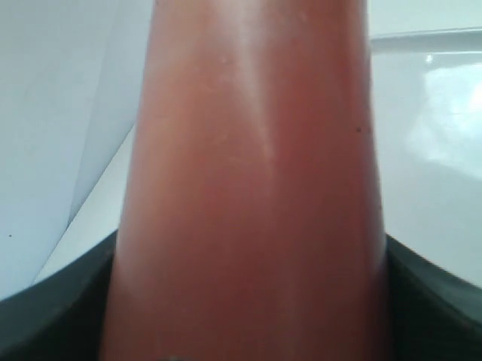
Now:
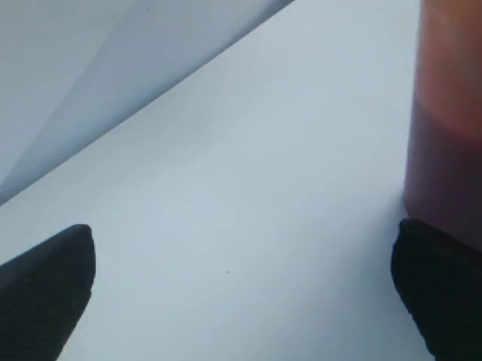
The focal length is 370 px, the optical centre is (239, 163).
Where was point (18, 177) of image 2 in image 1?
[79, 196]
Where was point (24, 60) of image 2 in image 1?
[57, 141]
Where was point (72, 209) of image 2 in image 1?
[109, 200]
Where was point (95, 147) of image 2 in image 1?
[109, 168]
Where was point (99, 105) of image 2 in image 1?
[101, 146]
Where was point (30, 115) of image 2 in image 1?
[71, 164]
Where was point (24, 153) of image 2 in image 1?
[77, 184]
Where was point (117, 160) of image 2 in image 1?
[121, 169]
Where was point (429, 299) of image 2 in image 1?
on the gripper
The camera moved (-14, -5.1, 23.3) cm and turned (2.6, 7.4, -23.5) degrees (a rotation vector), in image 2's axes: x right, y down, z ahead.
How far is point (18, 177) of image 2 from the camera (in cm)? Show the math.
Match in image 1: (79, 196)
Lens distortion: small
With the camera's turn undone = (79, 196) rotated by (-2.6, -7.4, 23.5) degrees = (16, 134)
Parallax in y = 134 - 177 = -43 px
Pixels from centre = 134 - 163 = -29 px
Depth = (focal length * move down - pixels from centre * move ahead) / parallax = (370 * (-5.1) - (-29) * 23.3) / (-43) = (-1887 - (-675.7)) / (-43) = -1211.3 / (-43) = 28.2 cm
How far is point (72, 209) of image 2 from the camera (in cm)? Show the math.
Match in image 1: (109, 200)
Lens distortion: small
With the camera's turn undone = (109, 200) rotated by (-2.6, -7.4, 23.5) degrees = (46, 151)
Parallax in y = 151 - 209 = -58 px
Pixels from centre = 151 - 163 = -12 px
Depth = (focal length * move down - pixels from centre * move ahead) / parallax = (370 * (-5.1) - (-12) * 23.3) / (-58) = (-1887 - (-279.6)) / (-58) = -1607.4 / (-58) = 27.7 cm
